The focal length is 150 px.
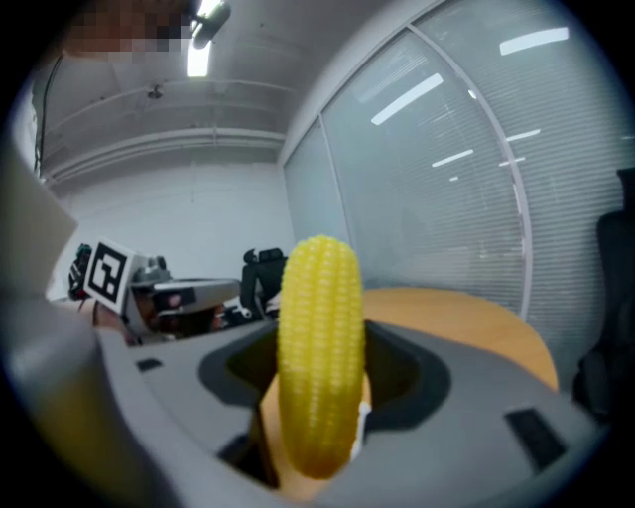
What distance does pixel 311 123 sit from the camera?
1.311 meters

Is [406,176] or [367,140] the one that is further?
[367,140]

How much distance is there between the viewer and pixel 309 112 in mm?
1312

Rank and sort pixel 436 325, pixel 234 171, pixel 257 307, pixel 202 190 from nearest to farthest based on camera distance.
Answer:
pixel 436 325 < pixel 257 307 < pixel 202 190 < pixel 234 171

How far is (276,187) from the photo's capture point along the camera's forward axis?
7.436 feet

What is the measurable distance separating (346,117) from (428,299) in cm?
136.0

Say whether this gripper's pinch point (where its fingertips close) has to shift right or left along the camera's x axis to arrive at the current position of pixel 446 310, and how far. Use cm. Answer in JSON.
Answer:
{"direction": "right", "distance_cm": 49.6}

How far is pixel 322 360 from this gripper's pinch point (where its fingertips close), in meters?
0.031

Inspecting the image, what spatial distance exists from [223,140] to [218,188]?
67.1 centimetres

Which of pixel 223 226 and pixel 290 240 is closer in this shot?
pixel 223 226

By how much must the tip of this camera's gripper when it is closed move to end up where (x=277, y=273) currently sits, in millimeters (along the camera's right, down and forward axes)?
(-599, 277, 1918)

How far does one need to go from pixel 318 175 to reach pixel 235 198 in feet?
4.427

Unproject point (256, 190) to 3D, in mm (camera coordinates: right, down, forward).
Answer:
(-989, -922, 2109)

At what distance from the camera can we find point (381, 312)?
1.972 ft

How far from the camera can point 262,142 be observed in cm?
180.8

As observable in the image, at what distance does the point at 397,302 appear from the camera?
65.7 centimetres

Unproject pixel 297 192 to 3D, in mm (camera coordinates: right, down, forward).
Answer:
(-306, -740, 1860)

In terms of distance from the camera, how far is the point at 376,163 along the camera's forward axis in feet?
2.806

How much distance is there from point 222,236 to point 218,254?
25.2cm

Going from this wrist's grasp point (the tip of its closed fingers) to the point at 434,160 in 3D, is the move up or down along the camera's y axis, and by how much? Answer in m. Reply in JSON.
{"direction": "up", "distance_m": 0.498}

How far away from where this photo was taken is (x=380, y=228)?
0.941 meters

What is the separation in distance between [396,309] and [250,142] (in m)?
2.473

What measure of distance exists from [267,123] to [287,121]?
2.096 ft

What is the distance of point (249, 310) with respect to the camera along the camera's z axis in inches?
58.66

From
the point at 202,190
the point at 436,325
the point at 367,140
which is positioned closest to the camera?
the point at 436,325

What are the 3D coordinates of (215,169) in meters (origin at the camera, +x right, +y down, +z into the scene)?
(-1.573, -1.211, 1.811)

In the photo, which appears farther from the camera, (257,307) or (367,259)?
(257,307)
